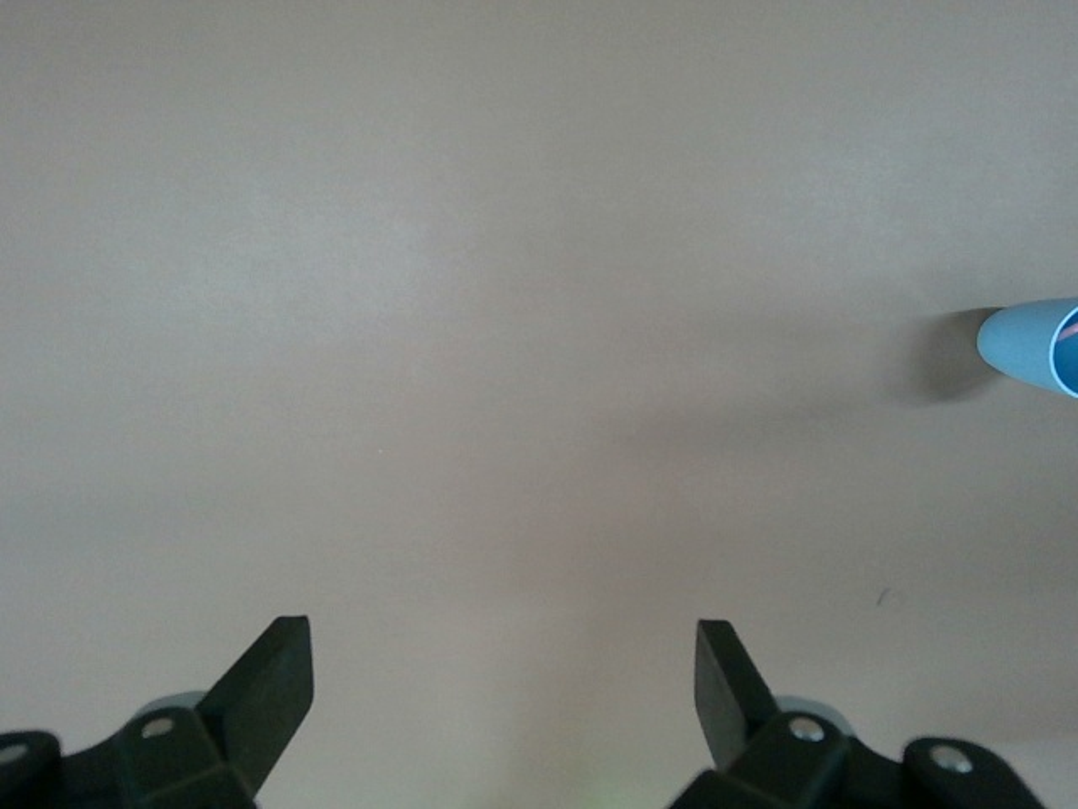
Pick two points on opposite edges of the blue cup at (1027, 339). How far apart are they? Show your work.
Actual span ≈ 6.6 cm
Edges: (1027, 304), (1027, 383)
Apparent span = 383 − 304 = 79 px
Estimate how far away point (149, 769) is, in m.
0.097
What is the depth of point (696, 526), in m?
0.612
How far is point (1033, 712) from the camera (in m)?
0.646
